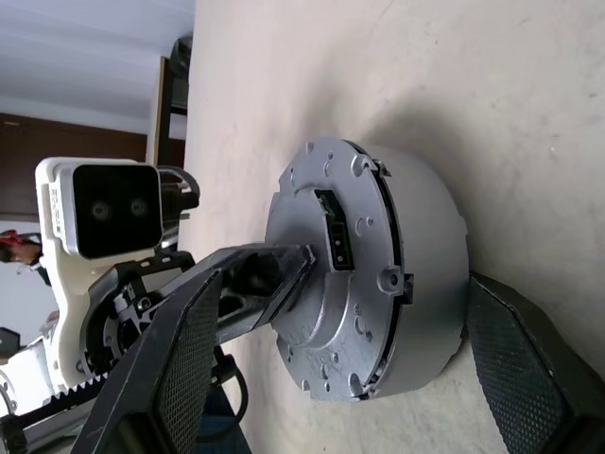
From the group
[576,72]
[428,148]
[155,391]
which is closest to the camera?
[155,391]

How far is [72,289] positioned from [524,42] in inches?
7.36

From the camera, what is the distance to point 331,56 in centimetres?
19.5

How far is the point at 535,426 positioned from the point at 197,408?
6.4 cm

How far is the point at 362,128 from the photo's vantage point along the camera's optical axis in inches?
6.46

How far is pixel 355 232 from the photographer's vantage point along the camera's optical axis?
10.6 cm

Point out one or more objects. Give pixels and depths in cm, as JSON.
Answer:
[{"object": "motor housing", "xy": [378, 284], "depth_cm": 9.4}]

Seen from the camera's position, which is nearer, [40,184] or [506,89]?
[506,89]

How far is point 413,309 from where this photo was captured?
9.1 centimetres

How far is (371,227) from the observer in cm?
9.8

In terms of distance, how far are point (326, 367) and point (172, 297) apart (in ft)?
0.182

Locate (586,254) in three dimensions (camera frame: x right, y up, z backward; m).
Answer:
(0.064, -0.006, -0.082)

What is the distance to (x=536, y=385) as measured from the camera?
0.067m

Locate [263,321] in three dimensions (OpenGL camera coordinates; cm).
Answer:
(-1.2, -3.1, -12.5)

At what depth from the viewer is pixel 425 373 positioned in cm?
10.3

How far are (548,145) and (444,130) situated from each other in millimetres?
33

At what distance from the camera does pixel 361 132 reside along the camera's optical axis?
0.537 feet

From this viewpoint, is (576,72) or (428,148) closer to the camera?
(576,72)
